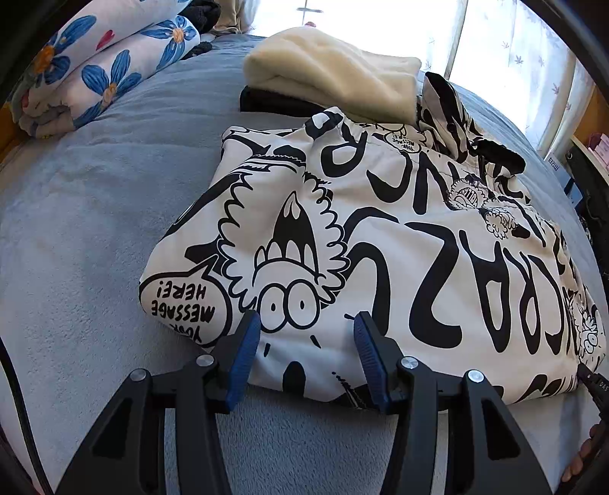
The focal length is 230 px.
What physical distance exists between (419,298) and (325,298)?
6.4 centimetres

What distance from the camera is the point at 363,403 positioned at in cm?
10.0

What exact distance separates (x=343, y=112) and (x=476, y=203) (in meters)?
0.211

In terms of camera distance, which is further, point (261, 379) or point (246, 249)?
point (246, 249)

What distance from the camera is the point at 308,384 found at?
104 mm

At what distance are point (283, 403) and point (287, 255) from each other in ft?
0.282

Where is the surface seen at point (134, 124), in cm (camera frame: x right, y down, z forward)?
(-27.1, -21.5, 25.7)

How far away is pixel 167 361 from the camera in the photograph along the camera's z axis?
0.109 metres

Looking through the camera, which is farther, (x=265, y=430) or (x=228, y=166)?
(x=228, y=166)

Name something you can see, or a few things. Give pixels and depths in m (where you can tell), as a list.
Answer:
- grey bed (98, 243)
- cream folded fleece (330, 80): 0.246 m
- floral quilt roll (95, 72)
- large white garment (399, 236): 0.162 m

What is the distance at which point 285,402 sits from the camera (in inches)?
4.21

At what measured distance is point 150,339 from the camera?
0.372ft

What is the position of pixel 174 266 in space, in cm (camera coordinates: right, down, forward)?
(-6.7, 0.5, 11.0)

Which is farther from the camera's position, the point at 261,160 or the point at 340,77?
the point at 340,77

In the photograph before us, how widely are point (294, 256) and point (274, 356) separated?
60 mm

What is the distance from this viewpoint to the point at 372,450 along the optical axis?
9.3 centimetres

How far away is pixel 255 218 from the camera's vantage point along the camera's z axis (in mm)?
140

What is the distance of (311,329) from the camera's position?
4.67 inches
